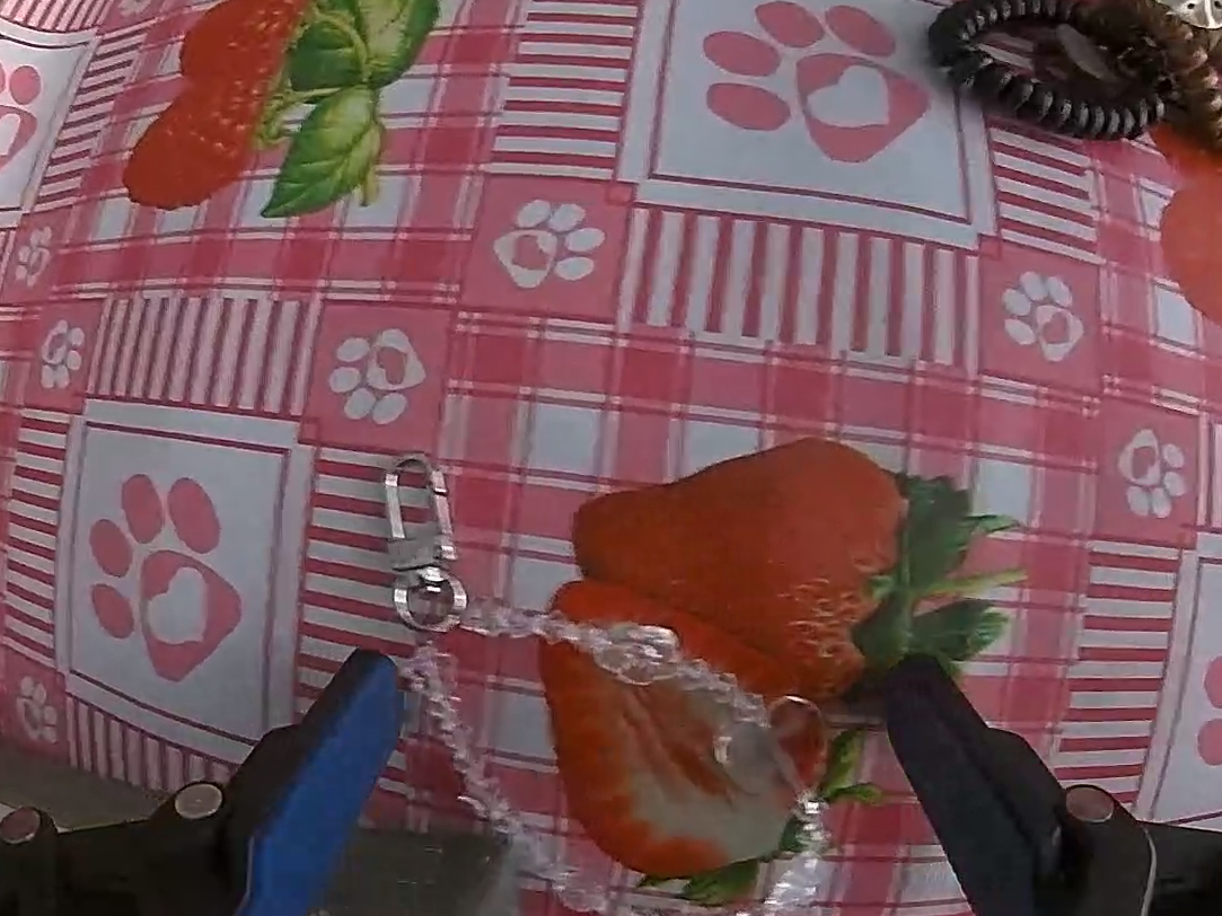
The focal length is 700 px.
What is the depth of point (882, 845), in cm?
11.4
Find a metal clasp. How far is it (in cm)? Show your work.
Pixel: (429, 597)
Opposite edges: (413, 453), (433, 631)
Span in pixels = √((433 - 413)² + (631 - 453)²) = 179 px
Real span ≈ 3.3 cm
Distance from the camera = focal length · real span / span in pixels = 700 · 3.3 / 179 = 12.9 cm
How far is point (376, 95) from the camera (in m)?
0.13
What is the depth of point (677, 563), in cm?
12.1
